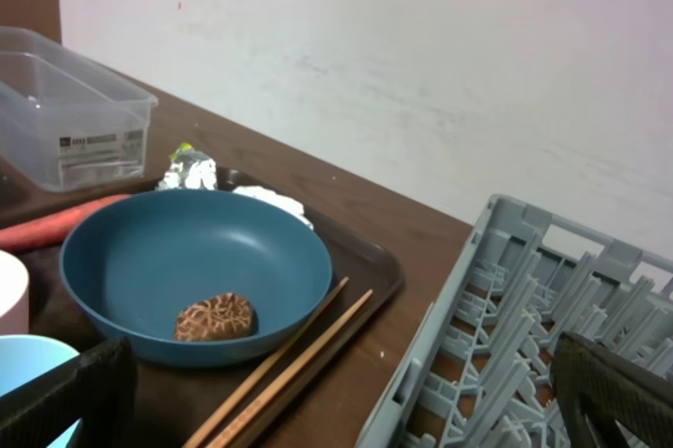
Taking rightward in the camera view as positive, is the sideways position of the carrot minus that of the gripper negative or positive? negative
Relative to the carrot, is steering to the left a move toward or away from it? toward
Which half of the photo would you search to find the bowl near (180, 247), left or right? left
